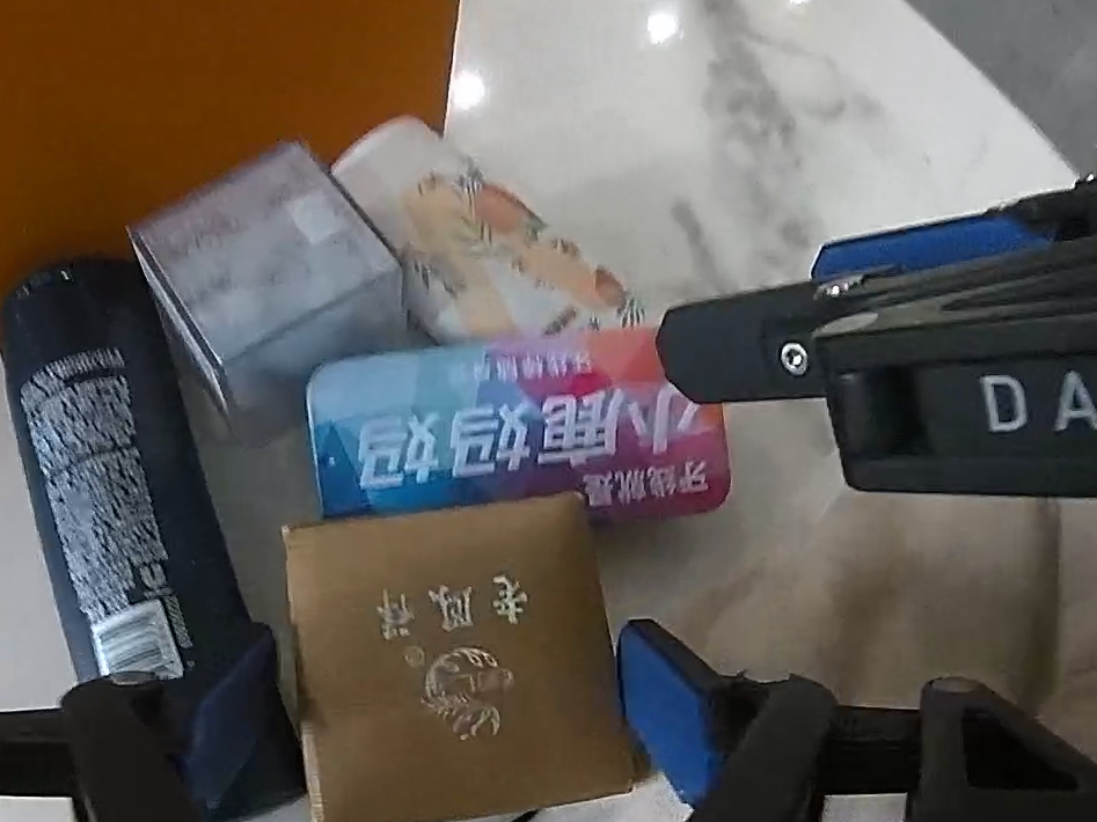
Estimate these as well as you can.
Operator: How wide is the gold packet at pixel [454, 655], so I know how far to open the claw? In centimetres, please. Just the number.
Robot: 5.1
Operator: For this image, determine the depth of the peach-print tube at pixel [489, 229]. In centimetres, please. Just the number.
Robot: 19.4
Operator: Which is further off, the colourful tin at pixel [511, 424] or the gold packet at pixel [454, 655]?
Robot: colourful tin
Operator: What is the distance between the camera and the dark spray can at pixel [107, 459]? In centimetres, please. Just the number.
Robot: 15.8
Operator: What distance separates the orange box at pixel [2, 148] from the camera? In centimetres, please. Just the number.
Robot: 14.7
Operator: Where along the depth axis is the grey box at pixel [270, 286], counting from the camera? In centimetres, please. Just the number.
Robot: 16.5
